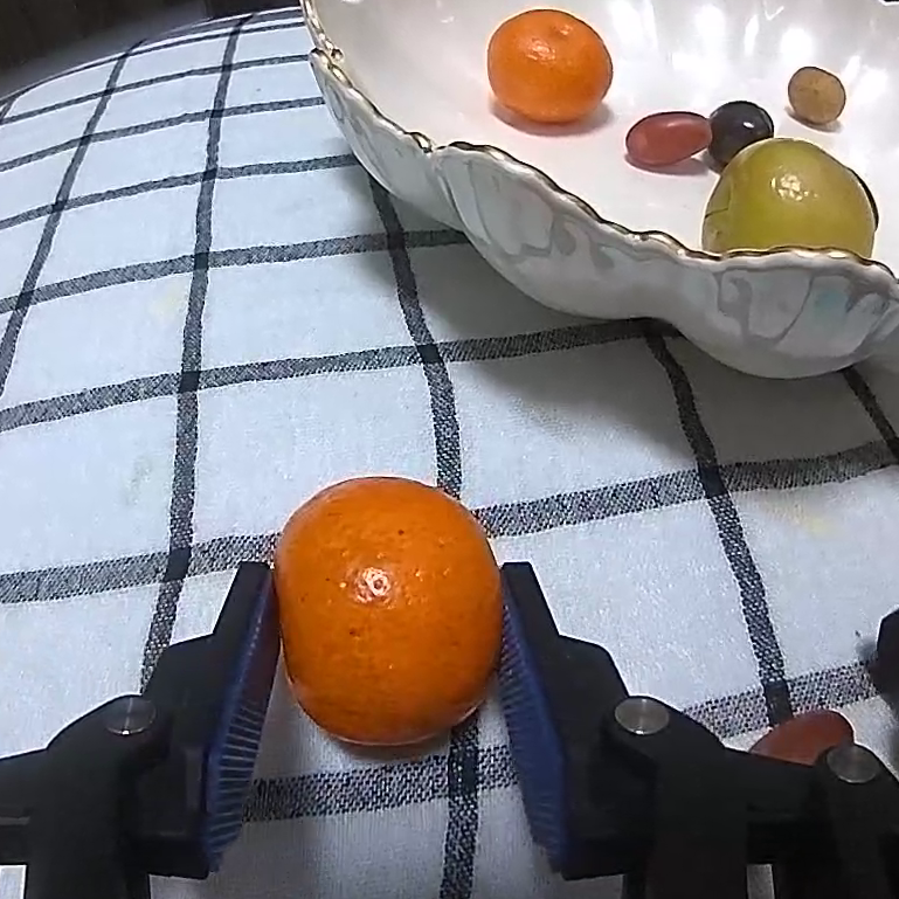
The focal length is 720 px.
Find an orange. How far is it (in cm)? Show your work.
Position in the image: (388, 587)
Opposite edges: (279, 623), (501, 598)
Apparent size = sqrt((501 - 279)^2 + (623 - 598)^2) = 223 px
Physical size: about 3.4 cm
Depth = focal length * physical size / apparent size = 720 * 3.4 / 223 = 11.0 cm
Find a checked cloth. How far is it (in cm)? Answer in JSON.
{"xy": [135, 313], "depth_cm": 20.4}
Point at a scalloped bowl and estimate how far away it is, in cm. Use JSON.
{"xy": [732, 18], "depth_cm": 27.4}
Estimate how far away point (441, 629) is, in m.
0.10
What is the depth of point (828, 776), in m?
0.06
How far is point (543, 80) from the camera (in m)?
0.23
